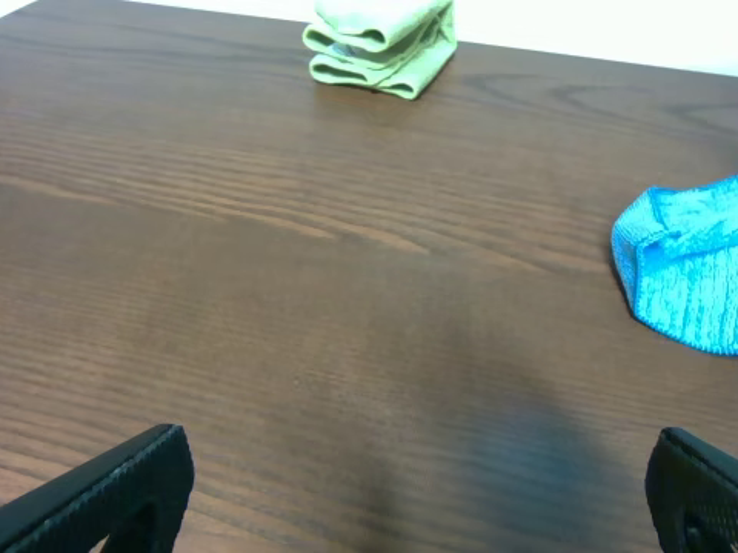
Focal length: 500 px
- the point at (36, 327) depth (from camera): 28.4cm
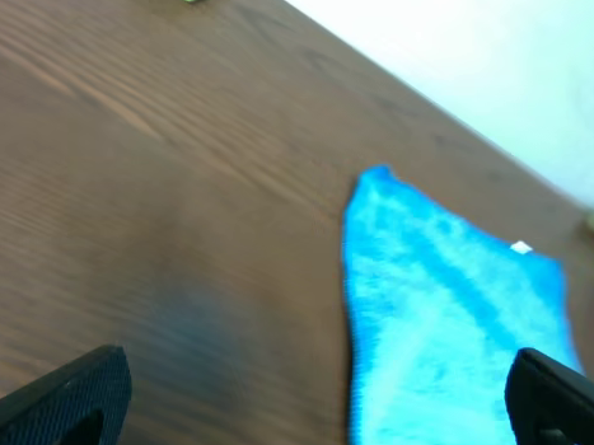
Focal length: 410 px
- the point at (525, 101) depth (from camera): 61.7cm
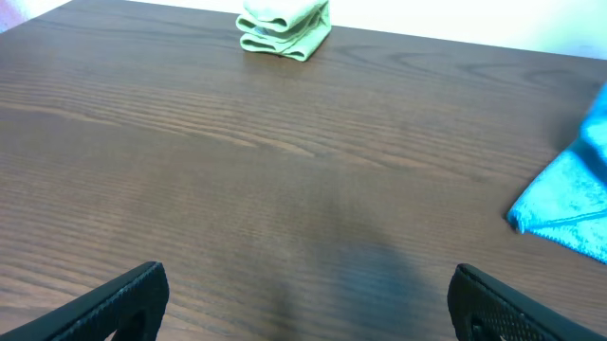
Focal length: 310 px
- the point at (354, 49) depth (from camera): 49.4cm
